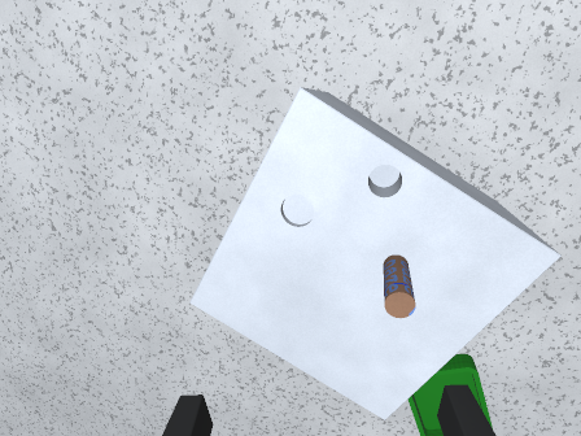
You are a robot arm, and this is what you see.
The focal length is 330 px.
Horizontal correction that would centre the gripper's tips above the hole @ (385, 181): 2.1 in
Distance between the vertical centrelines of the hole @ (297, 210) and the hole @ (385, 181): 1.5 in
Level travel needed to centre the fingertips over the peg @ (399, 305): 1.0 in
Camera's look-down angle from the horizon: 66°
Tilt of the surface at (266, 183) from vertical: 90°
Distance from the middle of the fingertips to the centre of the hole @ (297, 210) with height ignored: 1.7 in
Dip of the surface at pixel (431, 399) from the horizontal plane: 0°
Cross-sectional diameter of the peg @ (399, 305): 0.4 in
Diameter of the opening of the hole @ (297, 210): 0.6 in
